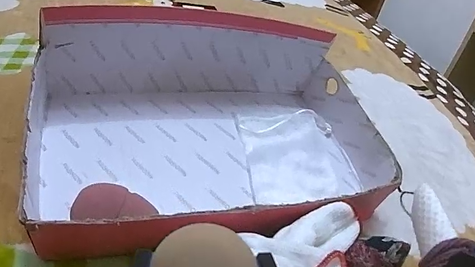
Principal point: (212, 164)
1. What translation vector, in millimetres, points from the camera to the red ball? Axes: x right, y down, z forward.
(-52, 19, 198)
